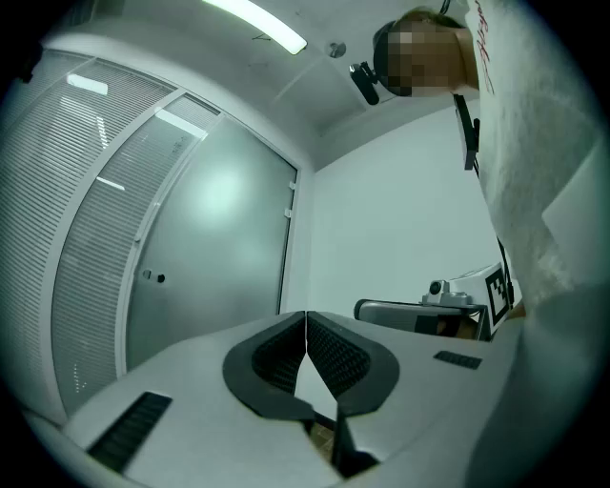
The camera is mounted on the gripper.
the spot at 274,186/the door at pixel 214,238 closer to camera: the door at pixel 214,238
distance camera to the spot at 351,311: 84.7 centimetres
measured depth of the spot at 231,294: 73.2 centimetres
direct distance the spot at 274,186–the door at pixel 214,238: 64.8 centimetres
straight-line distance the spot at 231,294 to the spot at 314,292: 60.9 centimetres
the spot at 391,283 rearward offset from the spot at 184,279: 17.2 centimetres
the spot at 314,292 camera depth: 108.4 centimetres
the spot at 347,208 distance from viewpoint: 113.9 centimetres
